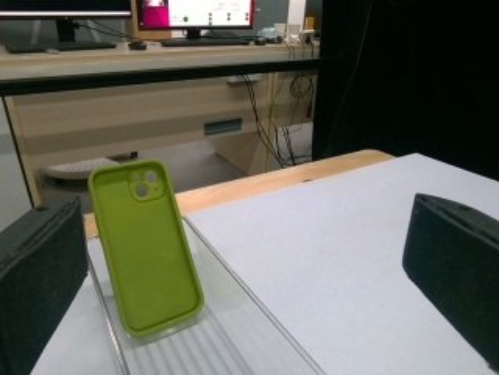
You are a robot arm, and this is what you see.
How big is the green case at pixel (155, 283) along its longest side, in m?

0.154 meters

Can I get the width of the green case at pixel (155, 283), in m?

0.076 meters

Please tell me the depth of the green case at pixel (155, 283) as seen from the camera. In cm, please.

31.0 centimeters

